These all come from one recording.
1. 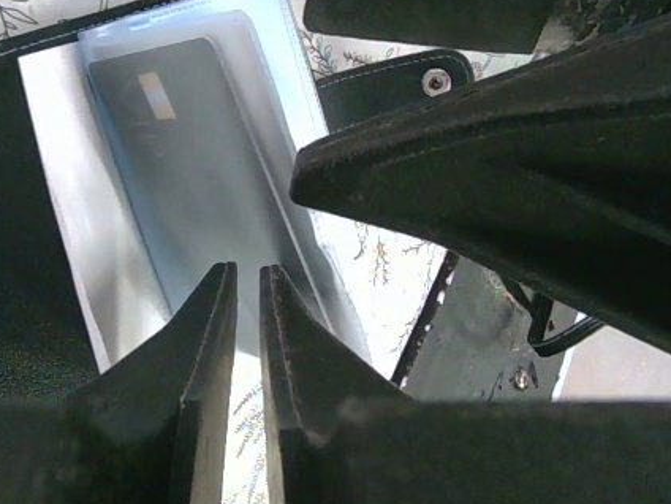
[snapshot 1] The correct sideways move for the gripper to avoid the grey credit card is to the right.
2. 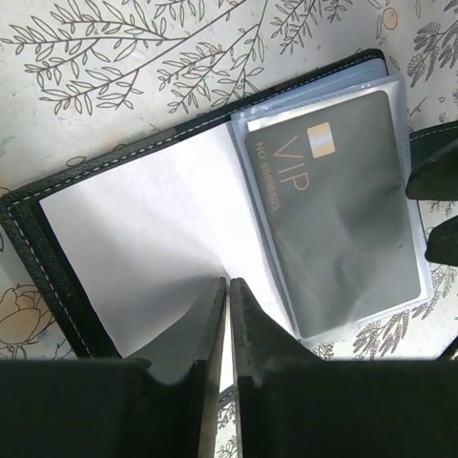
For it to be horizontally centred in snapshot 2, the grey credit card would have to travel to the left.
